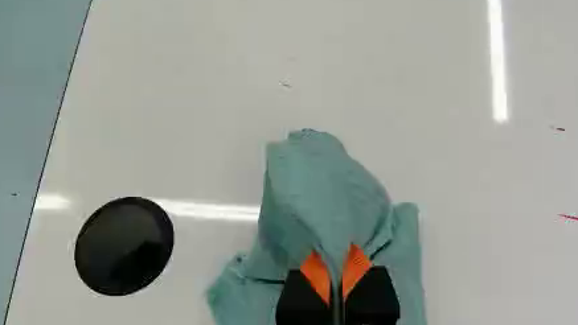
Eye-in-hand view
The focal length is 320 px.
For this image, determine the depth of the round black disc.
10.9 inches.
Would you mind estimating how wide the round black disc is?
3.5 inches.
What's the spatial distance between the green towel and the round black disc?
8.1 inches.
